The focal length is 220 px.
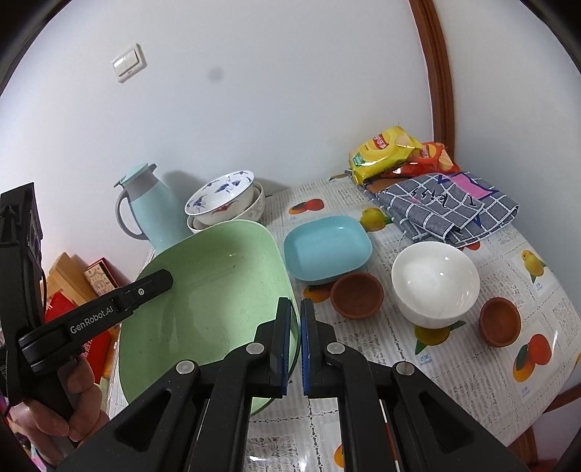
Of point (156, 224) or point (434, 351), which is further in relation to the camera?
point (156, 224)

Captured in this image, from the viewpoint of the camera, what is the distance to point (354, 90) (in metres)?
0.468

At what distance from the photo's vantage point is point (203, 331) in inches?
5.92

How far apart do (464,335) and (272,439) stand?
0.896ft

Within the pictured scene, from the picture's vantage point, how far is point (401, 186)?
1.325 feet

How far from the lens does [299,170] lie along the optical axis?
0.593 meters

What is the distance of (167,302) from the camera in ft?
0.538

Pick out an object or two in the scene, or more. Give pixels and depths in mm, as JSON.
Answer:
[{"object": "green plate", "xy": [214, 291], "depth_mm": 167}, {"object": "blue plate", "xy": [326, 249], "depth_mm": 393}]

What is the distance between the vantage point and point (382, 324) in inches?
10.69

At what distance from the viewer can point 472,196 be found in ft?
1.112

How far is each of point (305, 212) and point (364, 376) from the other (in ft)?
1.490

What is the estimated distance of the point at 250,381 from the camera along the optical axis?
0.064 m

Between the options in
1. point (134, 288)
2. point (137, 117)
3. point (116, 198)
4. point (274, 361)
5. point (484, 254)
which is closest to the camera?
point (274, 361)

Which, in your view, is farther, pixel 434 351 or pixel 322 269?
pixel 322 269

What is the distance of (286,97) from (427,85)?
0.441 m

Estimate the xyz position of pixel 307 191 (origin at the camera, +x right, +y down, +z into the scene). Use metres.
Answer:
(0.031, -0.146, 0.569)

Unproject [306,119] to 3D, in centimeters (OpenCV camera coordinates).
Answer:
(2.9, -32.8, 50.8)

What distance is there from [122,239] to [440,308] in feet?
2.896
